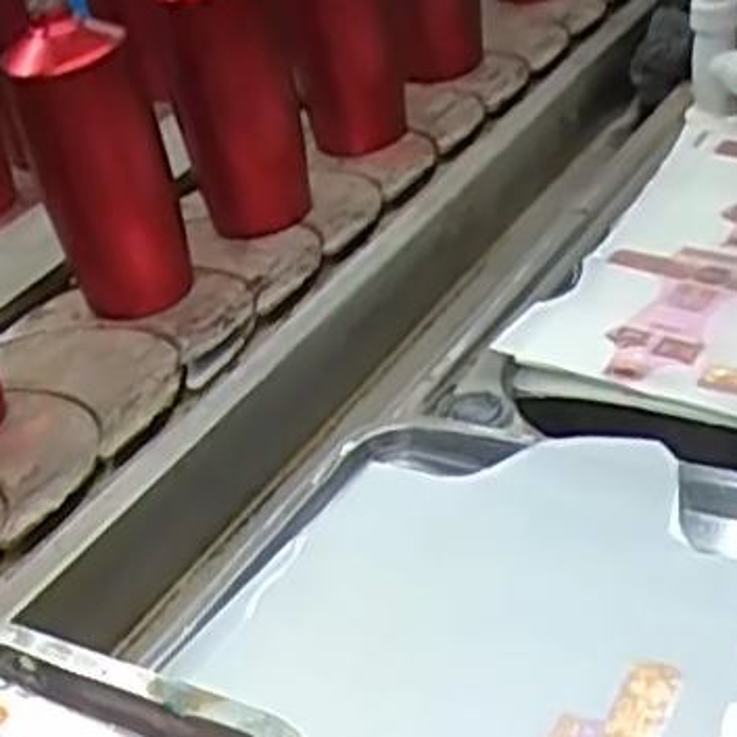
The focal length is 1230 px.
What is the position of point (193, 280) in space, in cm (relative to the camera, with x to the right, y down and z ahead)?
(-12.1, -6.0, 85.0)

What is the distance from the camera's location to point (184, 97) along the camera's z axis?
0.896 metres

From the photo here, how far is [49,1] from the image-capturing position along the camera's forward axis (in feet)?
2.462

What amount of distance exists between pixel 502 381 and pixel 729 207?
23.5 centimetres

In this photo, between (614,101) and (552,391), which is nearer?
(552,391)

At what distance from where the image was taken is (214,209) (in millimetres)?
920

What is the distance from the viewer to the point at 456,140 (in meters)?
0.992

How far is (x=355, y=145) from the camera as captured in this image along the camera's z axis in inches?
39.28

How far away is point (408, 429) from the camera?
66.1cm

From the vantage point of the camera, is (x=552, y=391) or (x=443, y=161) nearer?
(x=552, y=391)

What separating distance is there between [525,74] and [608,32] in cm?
14.1

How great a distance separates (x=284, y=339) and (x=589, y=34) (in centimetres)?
63.2

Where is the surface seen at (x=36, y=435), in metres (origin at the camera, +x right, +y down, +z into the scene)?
(-0.195, 0.039, 0.714)

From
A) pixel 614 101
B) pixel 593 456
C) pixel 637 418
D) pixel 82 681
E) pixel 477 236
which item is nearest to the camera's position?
pixel 82 681

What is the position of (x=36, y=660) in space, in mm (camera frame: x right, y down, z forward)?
(-137, 120, 494)

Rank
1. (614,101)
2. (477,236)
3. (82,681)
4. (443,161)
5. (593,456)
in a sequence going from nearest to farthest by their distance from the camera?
1. (82,681)
2. (593,456)
3. (477,236)
4. (443,161)
5. (614,101)

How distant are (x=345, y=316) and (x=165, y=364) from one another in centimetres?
11.3

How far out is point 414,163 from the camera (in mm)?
943

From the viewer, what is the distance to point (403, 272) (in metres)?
0.787

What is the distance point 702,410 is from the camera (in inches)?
26.21

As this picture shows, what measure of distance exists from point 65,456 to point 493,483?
0.242m

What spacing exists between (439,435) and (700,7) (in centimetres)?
50.9

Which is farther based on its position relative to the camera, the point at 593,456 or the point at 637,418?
the point at 637,418
